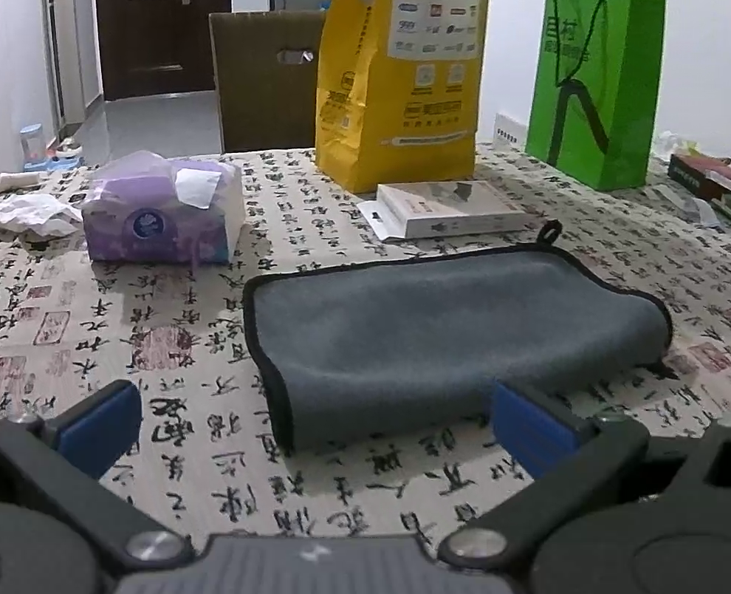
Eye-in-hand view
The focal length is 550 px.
Query: Give me the depth of point (x=422, y=413). Tell me briefly.
Result: Looks like 31.3 centimetres.
Query: Estimate depth: point (x=21, y=217). Tell me briefly.
Result: 48.8 centimetres from the camera.
Query: depth of point (x=83, y=494)
Tell me briefly.
Result: Looks like 6.7 centimetres.
Query: depth of point (x=66, y=224)
Answer in a sentence.
Result: It's roughly 51.3 centimetres from the lens.
Query: How far apart are point (x=422, y=413) and point (x=83, y=494) in real space, point to point? Tell me briefly.
Result: About 25.8 centimetres, straight-line.
